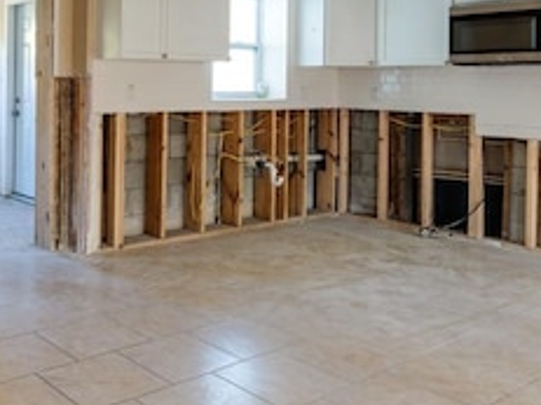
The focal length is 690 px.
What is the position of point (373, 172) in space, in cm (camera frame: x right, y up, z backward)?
(94, 33, -702)

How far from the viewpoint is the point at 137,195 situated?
569 cm

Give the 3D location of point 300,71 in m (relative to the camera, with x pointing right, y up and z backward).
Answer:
(0.26, 1.26, -6.59)

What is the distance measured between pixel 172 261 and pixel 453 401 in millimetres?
2385

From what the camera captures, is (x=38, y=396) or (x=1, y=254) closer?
(x=38, y=396)

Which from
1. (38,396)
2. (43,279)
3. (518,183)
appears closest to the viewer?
(38,396)

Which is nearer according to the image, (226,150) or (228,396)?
(228,396)

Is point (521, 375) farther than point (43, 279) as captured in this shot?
No

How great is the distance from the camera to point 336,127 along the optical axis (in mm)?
6972

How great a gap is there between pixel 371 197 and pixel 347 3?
75.4 inches

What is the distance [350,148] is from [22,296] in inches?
155

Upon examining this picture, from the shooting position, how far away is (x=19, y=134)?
725cm

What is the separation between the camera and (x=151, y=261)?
503 centimetres

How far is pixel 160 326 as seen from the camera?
3.76 meters

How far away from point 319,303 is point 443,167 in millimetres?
2654

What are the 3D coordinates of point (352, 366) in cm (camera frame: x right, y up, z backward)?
(34, -73, -348)

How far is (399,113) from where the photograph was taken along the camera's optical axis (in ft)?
22.1

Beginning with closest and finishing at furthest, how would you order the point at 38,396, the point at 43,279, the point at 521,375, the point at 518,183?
1. the point at 38,396
2. the point at 521,375
3. the point at 43,279
4. the point at 518,183

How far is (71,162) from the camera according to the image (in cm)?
509

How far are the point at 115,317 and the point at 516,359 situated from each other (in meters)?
1.99

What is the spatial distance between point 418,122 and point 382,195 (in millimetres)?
749

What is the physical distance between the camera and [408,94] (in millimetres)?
6515

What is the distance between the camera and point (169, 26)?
16.4 feet
